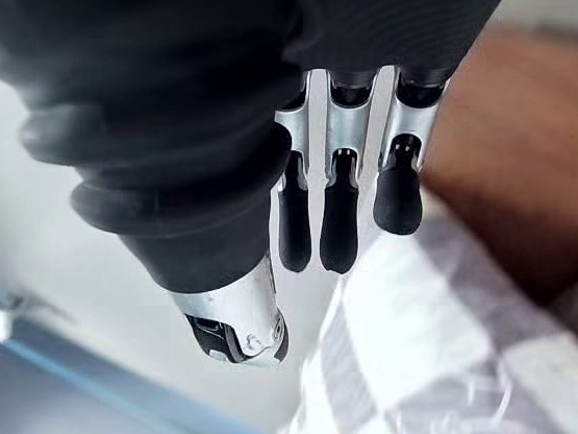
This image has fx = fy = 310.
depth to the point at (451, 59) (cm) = 8.2
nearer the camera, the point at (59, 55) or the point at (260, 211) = point at (59, 55)
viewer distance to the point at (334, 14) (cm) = 6.5
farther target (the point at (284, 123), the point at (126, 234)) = point at (284, 123)
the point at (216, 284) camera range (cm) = 7.7
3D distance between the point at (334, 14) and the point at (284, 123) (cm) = 6.8
